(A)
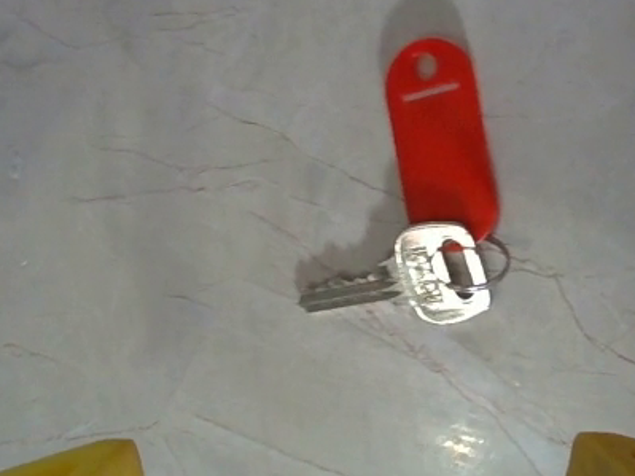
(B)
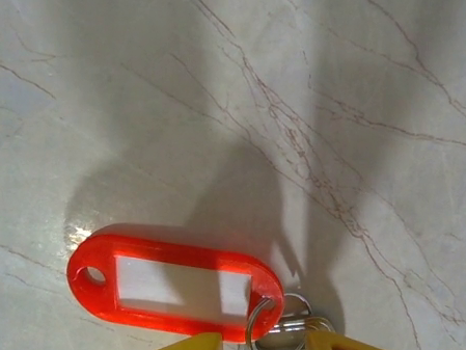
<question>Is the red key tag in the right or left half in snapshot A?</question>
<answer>right</answer>
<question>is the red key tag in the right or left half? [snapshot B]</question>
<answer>left</answer>
